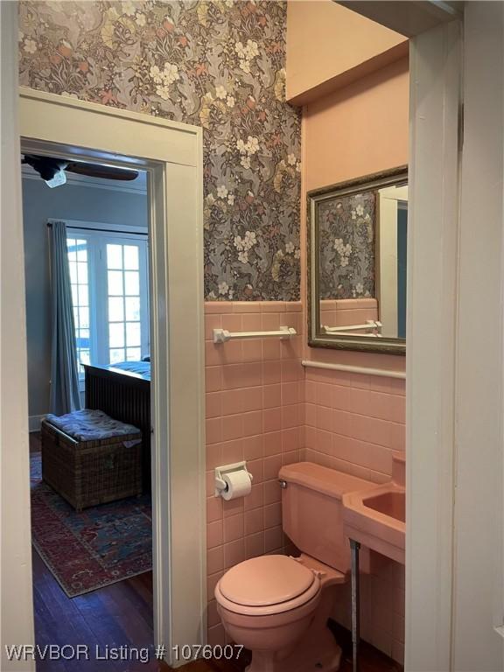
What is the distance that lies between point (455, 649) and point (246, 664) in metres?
1.38

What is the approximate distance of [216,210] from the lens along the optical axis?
2.14m

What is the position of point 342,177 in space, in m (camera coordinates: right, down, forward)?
(0.39, -0.68, 2.21)

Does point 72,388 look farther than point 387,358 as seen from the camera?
Yes

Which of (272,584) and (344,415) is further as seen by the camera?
(344,415)

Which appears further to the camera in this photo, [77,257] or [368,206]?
[77,257]

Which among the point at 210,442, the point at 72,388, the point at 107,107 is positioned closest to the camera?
the point at 107,107

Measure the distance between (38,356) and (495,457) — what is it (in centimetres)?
575

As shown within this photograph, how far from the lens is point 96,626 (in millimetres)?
2342

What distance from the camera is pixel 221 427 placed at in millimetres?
2201

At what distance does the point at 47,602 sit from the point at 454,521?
2.24 meters

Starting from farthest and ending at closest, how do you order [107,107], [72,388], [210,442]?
[72,388]
[210,442]
[107,107]

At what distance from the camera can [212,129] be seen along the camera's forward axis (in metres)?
2.11

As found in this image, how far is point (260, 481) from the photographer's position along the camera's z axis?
92.3 inches

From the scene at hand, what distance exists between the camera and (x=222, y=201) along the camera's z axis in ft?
7.09

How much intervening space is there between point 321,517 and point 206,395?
0.69m

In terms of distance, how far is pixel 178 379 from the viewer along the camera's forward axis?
2043 mm

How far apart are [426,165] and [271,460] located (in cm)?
164

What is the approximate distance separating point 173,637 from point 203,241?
1.60 meters

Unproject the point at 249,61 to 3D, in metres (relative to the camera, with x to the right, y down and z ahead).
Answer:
(-0.01, -1.16, 2.19)

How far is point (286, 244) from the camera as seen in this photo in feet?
7.82

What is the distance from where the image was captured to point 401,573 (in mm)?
2020

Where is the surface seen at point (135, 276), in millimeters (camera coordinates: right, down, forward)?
(-1489, -764, 6609)
